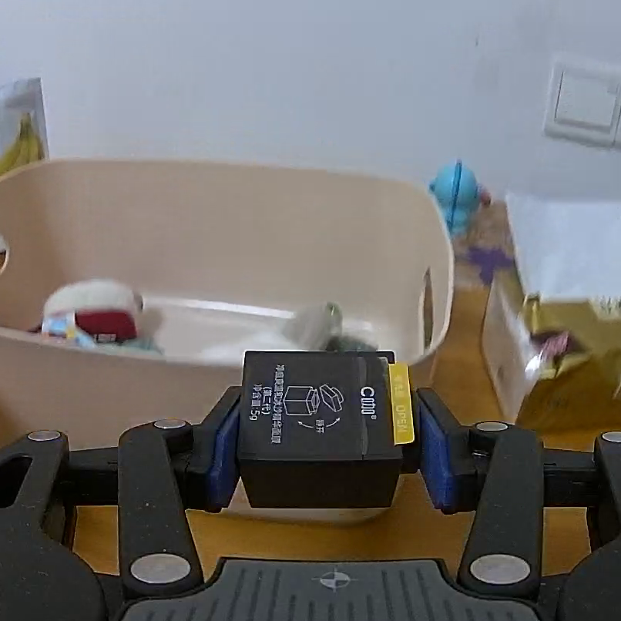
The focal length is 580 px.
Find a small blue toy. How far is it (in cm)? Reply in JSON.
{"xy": [455, 193], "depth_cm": 53.7}
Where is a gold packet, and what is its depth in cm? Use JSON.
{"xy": [609, 359], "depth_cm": 30.4}
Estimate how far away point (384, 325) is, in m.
0.400
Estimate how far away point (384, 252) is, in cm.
38.7
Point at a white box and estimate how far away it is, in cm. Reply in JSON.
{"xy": [586, 243], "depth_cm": 36.6}
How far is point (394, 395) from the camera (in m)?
0.125
